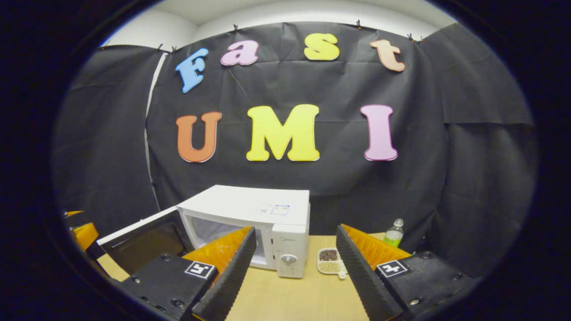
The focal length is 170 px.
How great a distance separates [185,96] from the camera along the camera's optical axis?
797 mm

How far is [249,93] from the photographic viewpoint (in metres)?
0.756

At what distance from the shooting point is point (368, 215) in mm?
704

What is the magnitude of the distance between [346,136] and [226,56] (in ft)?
2.808

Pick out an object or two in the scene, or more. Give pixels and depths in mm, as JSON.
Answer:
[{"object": "green bottle", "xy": [394, 235], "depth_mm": 359}]

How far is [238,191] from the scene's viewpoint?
0.633 metres

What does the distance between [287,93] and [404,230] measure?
106.0 cm

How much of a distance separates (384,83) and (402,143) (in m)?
0.362

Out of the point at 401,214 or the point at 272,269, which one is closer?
the point at 272,269

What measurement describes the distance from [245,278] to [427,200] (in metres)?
0.959

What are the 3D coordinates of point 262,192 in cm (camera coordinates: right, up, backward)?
(-8.9, -14.1, -61.7)

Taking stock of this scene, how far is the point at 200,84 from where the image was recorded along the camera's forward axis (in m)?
0.775

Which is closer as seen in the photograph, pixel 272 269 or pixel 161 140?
pixel 272 269

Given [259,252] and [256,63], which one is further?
[256,63]

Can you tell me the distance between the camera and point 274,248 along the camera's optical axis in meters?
0.352

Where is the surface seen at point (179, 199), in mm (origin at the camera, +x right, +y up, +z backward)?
(-723, -292, -903)

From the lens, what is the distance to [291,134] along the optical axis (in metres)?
0.762

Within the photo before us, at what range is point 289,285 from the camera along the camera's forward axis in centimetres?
35.4
